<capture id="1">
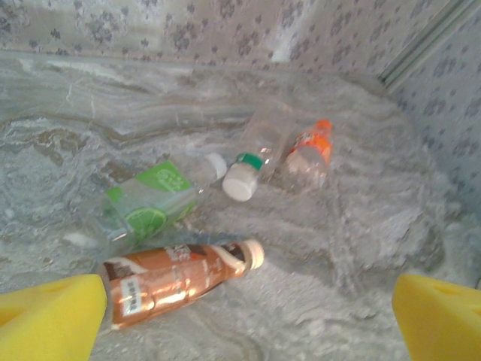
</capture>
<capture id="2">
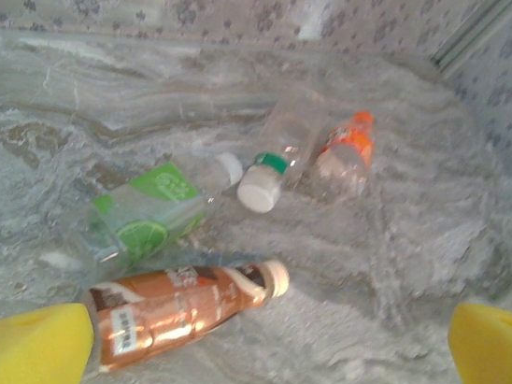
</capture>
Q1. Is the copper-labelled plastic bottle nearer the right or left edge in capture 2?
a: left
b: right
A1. a

